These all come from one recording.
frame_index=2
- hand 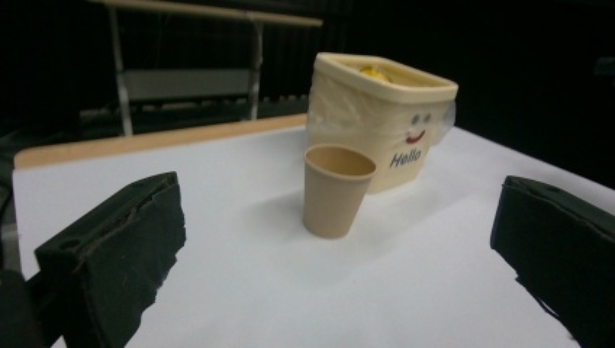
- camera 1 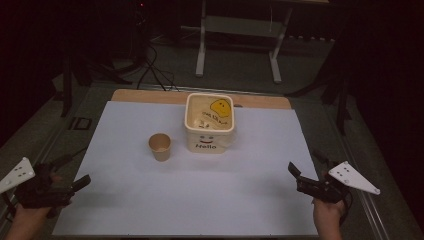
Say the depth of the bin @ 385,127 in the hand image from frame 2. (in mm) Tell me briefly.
373mm or so.
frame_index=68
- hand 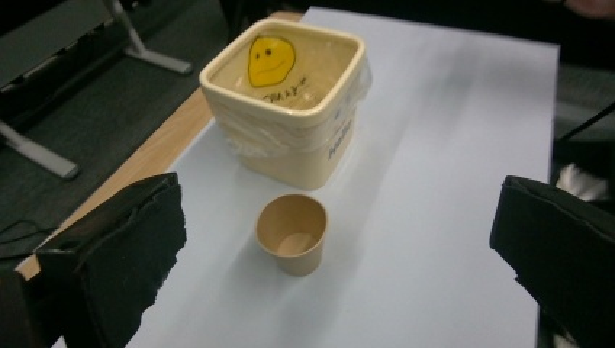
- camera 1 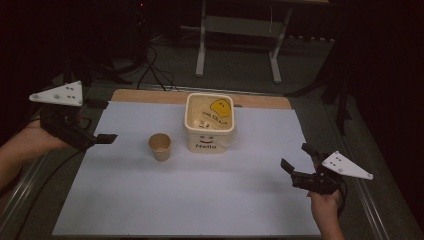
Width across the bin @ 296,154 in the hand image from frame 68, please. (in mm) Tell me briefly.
About 197mm, judging by the image.
